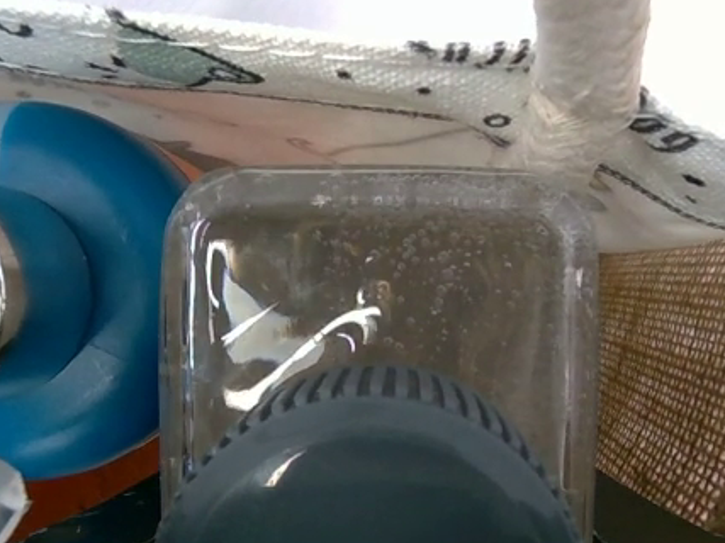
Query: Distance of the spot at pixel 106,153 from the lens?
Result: approximately 9.1 cm
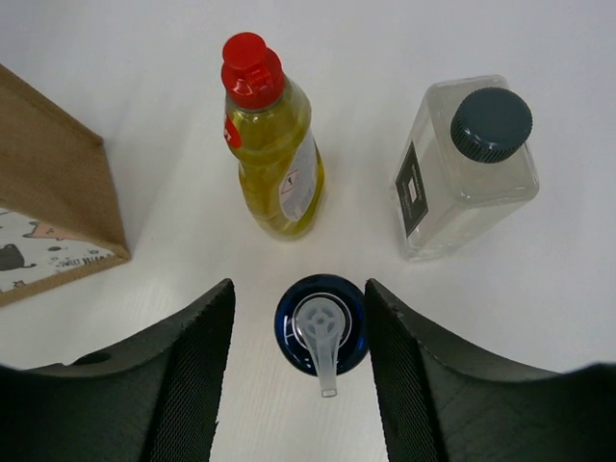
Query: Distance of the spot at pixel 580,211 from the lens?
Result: approximately 34.3 cm
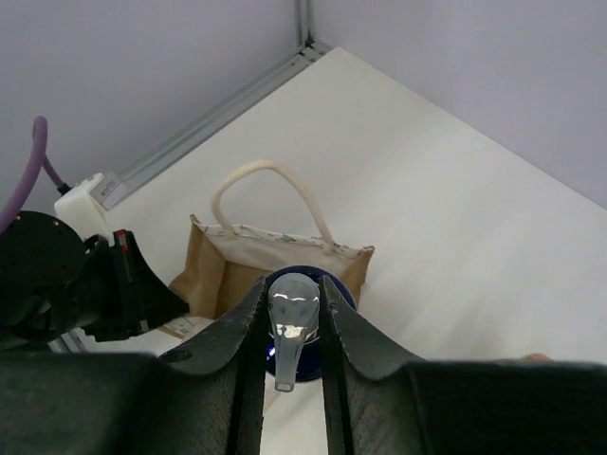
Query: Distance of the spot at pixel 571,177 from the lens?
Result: approximately 59.9 cm
